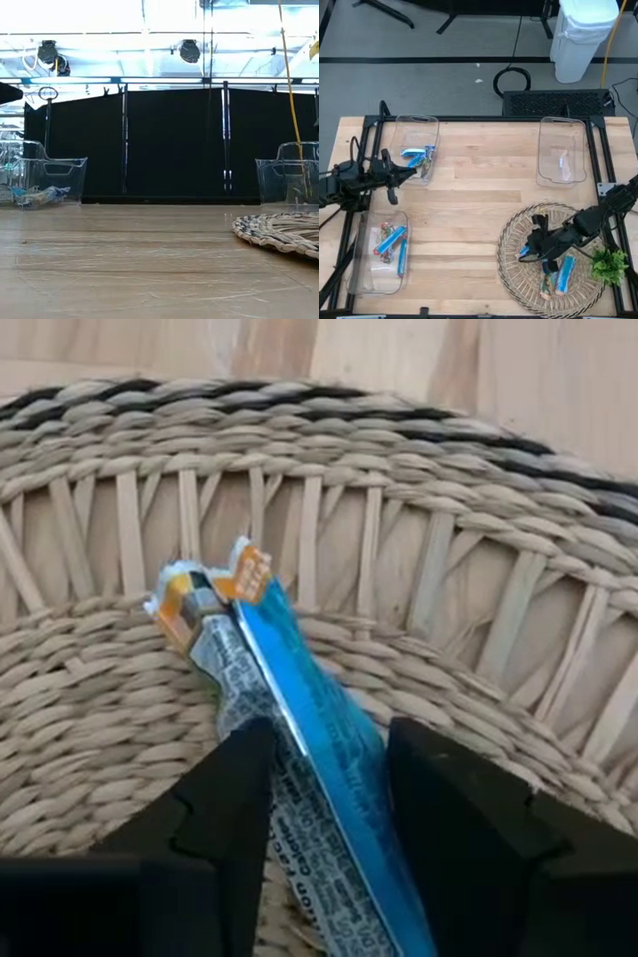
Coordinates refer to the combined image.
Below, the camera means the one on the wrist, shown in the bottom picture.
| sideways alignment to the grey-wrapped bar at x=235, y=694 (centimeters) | left 2 |
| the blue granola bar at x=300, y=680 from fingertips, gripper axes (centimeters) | left 1, up 1, forward 0 |
